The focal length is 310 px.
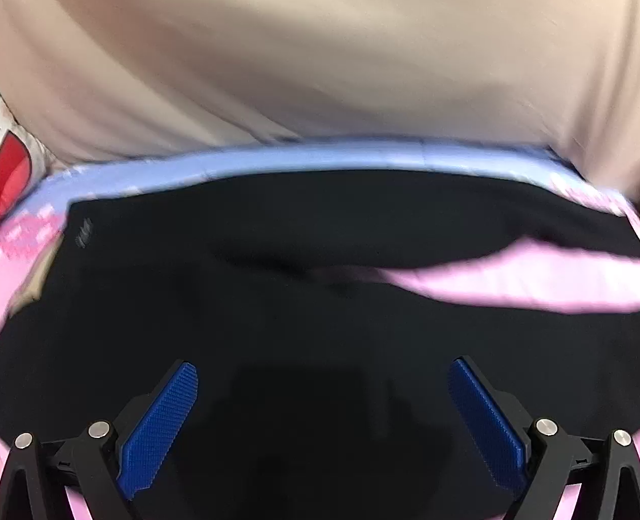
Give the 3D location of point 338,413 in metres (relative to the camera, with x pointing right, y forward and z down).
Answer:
(0.011, 0.174, 0.094)

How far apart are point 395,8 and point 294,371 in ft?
1.138

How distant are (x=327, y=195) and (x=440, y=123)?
23.6 centimetres

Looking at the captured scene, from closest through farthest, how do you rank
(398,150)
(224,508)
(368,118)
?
(224,508) → (368,118) → (398,150)

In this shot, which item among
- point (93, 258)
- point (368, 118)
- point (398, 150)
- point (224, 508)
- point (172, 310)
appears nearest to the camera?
point (224, 508)

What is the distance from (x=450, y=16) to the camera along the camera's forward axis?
0.776ft

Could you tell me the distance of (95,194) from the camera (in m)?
0.398

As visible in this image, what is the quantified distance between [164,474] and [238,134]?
428 mm

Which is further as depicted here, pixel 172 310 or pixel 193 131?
pixel 193 131

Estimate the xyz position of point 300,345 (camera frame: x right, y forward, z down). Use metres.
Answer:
(-0.013, 0.204, 0.057)

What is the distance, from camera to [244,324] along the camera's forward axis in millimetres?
211

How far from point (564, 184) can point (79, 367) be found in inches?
27.23

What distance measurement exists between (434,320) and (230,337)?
0.150 meters

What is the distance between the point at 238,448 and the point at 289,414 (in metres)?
0.038

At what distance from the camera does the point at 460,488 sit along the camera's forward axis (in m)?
0.137

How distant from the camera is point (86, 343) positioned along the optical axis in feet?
0.633

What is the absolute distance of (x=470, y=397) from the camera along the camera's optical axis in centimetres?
9.0

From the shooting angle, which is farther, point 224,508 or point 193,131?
point 193,131

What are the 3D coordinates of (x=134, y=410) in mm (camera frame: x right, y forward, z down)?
(-55, 73, 44)

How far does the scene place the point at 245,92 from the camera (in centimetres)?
34.6

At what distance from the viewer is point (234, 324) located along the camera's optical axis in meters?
0.210

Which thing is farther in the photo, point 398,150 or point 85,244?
point 398,150

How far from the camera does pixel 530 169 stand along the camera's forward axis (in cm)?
42.5
